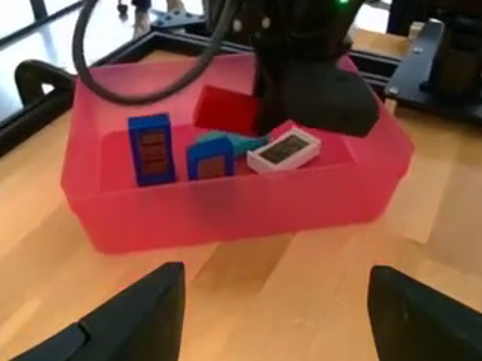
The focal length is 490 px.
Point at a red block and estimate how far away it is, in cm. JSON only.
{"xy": [227, 109], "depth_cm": 40.1}
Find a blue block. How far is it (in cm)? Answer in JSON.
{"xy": [150, 127], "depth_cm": 39.1}
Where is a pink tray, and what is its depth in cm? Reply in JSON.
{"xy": [136, 218], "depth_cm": 34.6}
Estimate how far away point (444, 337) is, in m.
0.074
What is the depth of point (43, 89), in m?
0.546
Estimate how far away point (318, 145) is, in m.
0.445
